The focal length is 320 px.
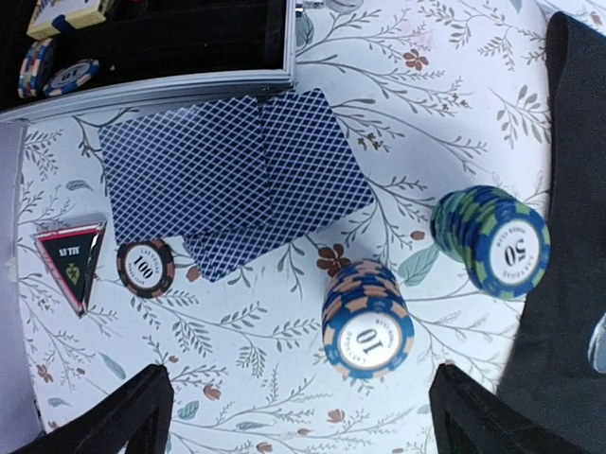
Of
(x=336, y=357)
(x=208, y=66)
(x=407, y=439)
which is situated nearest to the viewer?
(x=336, y=357)

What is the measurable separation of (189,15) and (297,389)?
228 millimetres

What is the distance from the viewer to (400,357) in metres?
0.13

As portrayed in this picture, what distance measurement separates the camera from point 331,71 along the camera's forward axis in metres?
0.17

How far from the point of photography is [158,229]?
149mm

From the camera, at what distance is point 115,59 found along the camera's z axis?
6.29 inches

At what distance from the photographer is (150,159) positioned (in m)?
0.15

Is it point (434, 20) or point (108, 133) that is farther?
point (434, 20)

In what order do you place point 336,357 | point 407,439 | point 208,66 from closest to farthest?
point 336,357 < point 208,66 < point 407,439

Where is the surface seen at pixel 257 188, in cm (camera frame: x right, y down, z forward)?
(-2.0, -1.6, 15.0)

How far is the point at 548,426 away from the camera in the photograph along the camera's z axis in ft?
0.58

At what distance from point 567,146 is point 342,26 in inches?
6.43

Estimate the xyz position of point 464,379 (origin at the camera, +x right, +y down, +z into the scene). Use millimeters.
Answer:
(47, 45, 78)

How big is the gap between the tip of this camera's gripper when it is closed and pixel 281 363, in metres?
0.09

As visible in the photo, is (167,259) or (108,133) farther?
(167,259)

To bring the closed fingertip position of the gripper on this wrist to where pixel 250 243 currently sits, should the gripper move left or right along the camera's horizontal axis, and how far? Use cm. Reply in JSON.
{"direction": "left", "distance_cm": 2.4}

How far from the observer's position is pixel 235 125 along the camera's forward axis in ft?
0.47

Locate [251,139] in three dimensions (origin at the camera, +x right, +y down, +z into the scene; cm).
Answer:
(-2.3, -3.9, 14.5)

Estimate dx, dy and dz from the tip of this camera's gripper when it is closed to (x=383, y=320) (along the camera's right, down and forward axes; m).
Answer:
(0.034, -0.011, 0.034)

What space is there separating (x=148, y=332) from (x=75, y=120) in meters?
0.15

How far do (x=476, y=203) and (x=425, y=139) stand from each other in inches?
2.31

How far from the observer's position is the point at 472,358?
177 mm

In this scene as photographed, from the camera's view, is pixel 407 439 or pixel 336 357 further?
pixel 407 439

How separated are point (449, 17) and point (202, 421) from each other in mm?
312

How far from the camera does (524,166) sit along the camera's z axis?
0.17 metres

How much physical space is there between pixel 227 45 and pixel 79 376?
252 mm

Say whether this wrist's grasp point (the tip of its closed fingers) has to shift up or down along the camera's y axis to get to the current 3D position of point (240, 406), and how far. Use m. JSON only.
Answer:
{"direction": "down", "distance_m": 0.066}
